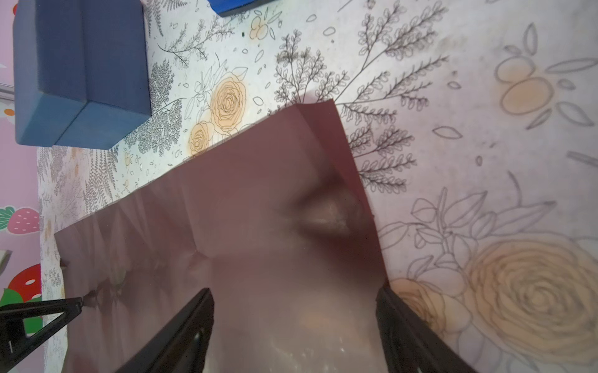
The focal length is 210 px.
### So how far away from us is point column 52, row 281 in this picture in inches?
~17.9 in

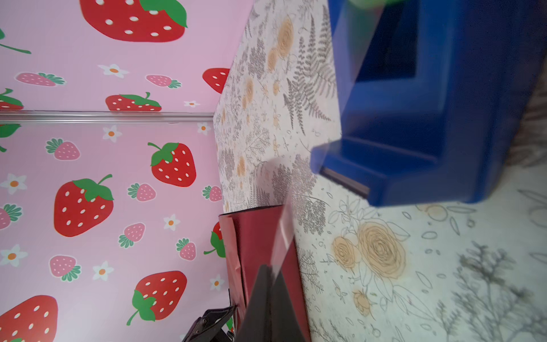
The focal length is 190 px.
### So how far away from us is point column 112, row 241 in this picture in inches?
~27.6 in

